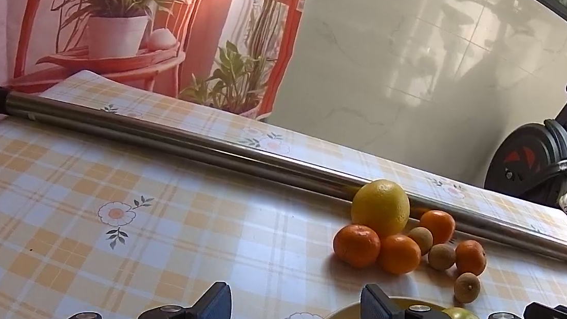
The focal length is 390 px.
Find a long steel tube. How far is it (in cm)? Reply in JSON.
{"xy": [219, 153], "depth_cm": 37.8}
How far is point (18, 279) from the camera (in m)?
0.20
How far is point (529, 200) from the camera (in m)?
1.18
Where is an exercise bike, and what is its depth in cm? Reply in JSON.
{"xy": [539, 165], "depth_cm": 115.8}
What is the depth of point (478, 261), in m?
0.34
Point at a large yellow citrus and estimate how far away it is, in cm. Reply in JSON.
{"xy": [379, 204], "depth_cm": 34.1}
